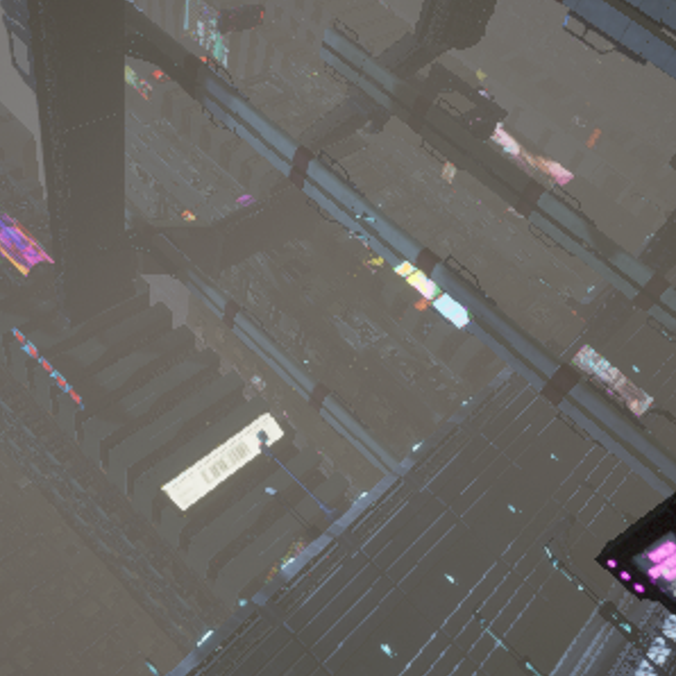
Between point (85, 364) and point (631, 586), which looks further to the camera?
point (85, 364)

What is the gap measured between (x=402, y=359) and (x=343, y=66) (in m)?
25.4

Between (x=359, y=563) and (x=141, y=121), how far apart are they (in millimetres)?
54133

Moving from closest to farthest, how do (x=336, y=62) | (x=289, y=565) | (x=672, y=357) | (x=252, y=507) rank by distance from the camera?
(x=289, y=565) → (x=336, y=62) → (x=252, y=507) → (x=672, y=357)

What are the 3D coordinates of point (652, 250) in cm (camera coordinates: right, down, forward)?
(2071, -559, 4745)

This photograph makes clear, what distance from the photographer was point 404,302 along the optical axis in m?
67.3

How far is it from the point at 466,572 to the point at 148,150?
52202 millimetres

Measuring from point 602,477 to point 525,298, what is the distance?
2870cm

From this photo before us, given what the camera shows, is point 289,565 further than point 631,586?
Yes

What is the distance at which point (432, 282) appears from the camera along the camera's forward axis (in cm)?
3675

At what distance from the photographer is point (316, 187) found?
131 ft

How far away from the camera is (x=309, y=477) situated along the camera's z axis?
56.6 metres

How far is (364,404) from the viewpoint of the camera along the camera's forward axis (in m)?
66.0

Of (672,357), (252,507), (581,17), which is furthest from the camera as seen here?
(672,357)

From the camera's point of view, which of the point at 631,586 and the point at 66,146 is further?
the point at 66,146

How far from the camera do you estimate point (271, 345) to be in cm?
5088

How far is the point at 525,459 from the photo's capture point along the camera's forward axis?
46.2 meters

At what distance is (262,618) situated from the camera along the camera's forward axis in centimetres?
3664

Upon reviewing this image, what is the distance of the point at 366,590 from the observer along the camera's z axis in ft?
126

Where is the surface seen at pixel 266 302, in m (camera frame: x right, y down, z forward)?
(-6.82, -3.15, 71.00)

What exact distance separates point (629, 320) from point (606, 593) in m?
24.6

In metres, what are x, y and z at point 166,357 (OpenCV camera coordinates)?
(-13.88, 1.79, 59.76)

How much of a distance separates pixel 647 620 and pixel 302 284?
43280 millimetres
